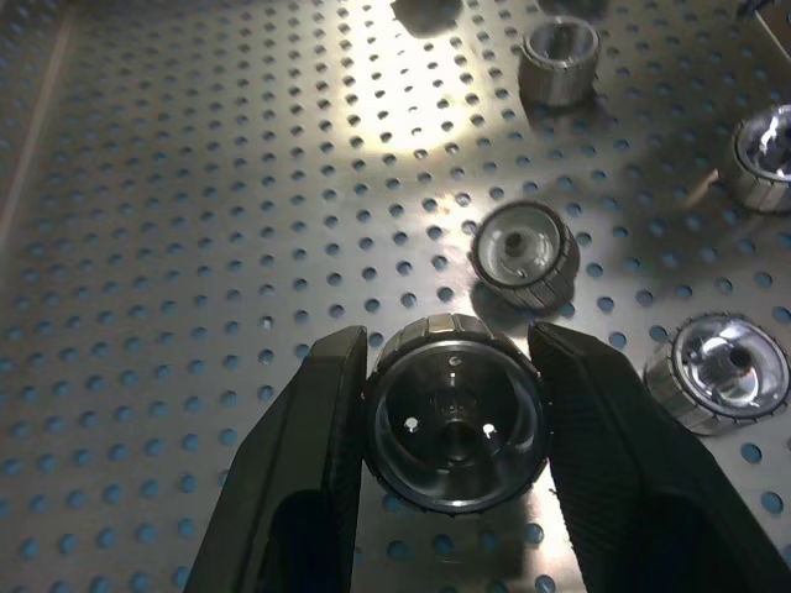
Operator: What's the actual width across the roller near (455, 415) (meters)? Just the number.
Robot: 0.033
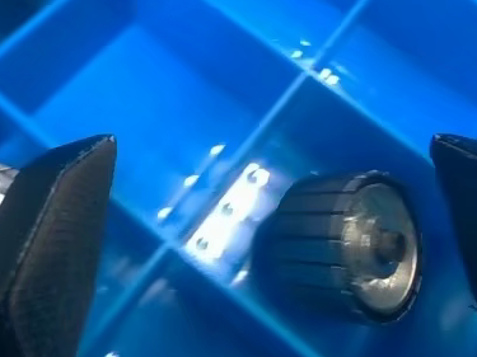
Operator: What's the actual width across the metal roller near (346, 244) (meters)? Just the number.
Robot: 0.040
